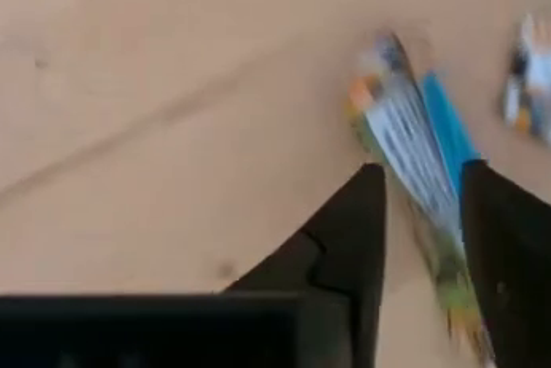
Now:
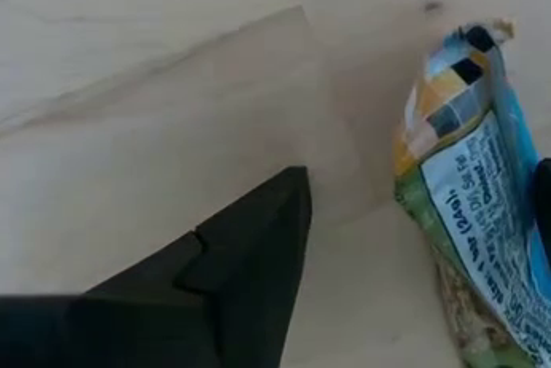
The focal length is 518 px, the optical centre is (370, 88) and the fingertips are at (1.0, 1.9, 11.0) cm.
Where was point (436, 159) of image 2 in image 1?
[375, 112]
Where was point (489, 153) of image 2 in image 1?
[409, 108]
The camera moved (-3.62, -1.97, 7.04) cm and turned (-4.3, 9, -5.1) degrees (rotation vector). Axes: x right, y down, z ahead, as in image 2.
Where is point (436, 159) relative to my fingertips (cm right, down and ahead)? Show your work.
In image 1: (375, 112)
Lens distortion: small
Without the rotation = (375, 112) rotated by (4.3, -9, 5.1) degrees = (293, 70)
Parallax in x = 293 - 436 = -143 px
Pixels from centre = 293 - 370 = -77 px
Depth = (focal length * move right - pixels from centre * move ahead) / parallax = (518 * (-3.62) - (-77) * 7.04) / (-143) = (-1875.16 - (-542.08)) / (-143) = -1333.08 / (-143) = 9.3 cm
Right of the camera = (x - centre x) * depth / focal length = (436 - 370) * 9.3 / 518 = 1.2 cm
Down from the camera = (y - centre y) * depth / focal length = (159 - 88) * 9.3 / 518 = 1.3 cm
From the fingertips = (right, down, depth) - fingertips = (1.2, 1.3, 9.3) - (1.0, 1.9, 11.0) = (0.2, -0.6, -1.7) cm
Would closing now pinch that exact spot? maybe
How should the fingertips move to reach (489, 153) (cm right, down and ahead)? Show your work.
In image 1: (409, 108)
Lens distortion: small
Without the rotation = (409, 108) rotated by (4.3, -9, 5.1) degrees = (327, 69)
Parallax in x = 327 - 489 = -162 px
Pixels from centre = 327 - 370 = -43 px
Depth = (focal length * move right - pixels from centre * move ahead) / parallax = (518 * (-3.62) - (-43) * 7.04) / (-162) = (-1875.16 - (-302.72)) / (-162) = -1572.44 / (-162) = 9.7 cm
Right of the camera = (x - centre x) * depth / focal length = (489 - 370) * 9.7 / 518 = 2.2 cm
Down from the camera = (y - centre y) * depth / focal length = (153 - 88) * 9.7 / 518 = 1.2 cm
From the fingertips = (right, down, depth) - fingertips = (2.2, 1.2, 9.7) - (1.0, 1.9, 11.0) = (1.2, -0.7, -1.3) cm
Would closing now pinch that exact spot? maybe
